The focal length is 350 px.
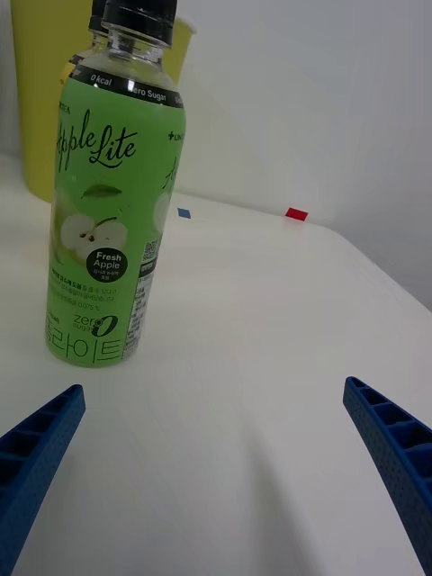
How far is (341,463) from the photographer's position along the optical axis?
224 mm

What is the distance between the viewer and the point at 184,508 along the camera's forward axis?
173mm

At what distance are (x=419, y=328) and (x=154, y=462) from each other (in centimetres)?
37.8

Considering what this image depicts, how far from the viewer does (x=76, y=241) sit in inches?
7.21

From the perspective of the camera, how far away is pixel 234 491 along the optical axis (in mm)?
188

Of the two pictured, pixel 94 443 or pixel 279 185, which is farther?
pixel 279 185

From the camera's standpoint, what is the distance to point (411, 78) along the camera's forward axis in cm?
58.6

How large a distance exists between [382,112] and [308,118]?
0.451ft

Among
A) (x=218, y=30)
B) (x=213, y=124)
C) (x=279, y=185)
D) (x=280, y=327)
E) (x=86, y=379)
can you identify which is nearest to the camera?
(x=86, y=379)

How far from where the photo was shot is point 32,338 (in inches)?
9.41

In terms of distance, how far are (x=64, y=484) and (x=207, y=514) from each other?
7.1 cm

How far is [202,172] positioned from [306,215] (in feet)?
0.75

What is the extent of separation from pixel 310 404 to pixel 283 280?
0.662ft

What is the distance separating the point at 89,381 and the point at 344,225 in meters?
0.64

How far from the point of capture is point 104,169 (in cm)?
16.4

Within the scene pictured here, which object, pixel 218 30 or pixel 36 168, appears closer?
pixel 36 168

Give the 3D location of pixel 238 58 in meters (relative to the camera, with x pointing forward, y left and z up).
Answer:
(0.524, -0.035, 0.345)

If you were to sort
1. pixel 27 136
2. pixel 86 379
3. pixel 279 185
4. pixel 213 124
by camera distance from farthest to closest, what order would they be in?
pixel 279 185
pixel 213 124
pixel 27 136
pixel 86 379

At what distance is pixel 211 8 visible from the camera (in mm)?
485

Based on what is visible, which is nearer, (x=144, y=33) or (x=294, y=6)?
(x=144, y=33)

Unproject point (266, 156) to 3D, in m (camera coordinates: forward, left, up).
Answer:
(0.616, -0.091, 0.232)

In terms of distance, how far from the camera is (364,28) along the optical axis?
1.747 feet

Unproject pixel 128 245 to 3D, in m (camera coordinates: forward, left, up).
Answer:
(0.188, 0.046, 0.023)
